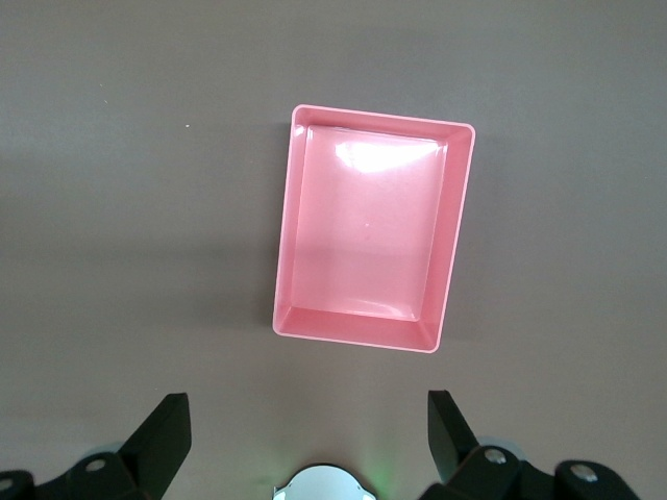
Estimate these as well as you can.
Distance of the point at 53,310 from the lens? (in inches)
27.3 inches

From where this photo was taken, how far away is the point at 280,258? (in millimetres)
566 millimetres

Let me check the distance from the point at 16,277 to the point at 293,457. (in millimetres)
578 millimetres

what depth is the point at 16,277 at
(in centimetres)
68.5 centimetres

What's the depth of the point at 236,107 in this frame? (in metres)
0.620 metres

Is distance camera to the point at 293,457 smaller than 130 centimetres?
Yep

